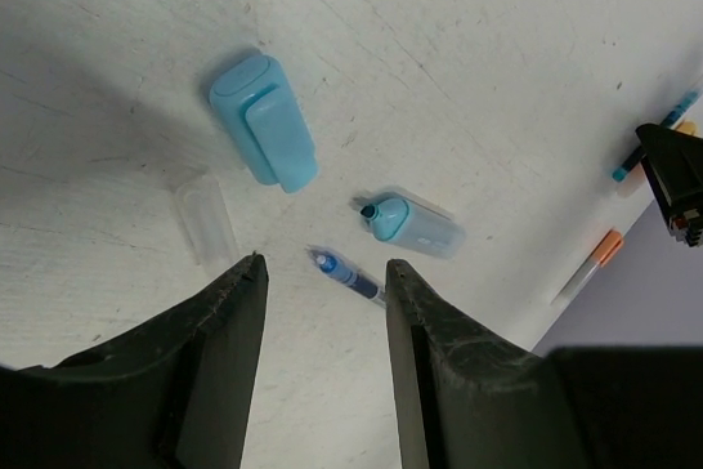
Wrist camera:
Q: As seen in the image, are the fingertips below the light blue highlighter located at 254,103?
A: Yes
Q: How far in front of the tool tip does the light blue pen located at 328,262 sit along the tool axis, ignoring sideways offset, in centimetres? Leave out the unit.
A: 4.8
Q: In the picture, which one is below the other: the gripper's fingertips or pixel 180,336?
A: Pixel 180,336
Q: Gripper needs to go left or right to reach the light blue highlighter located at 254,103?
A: left
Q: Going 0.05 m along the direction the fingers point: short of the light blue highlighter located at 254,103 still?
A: No
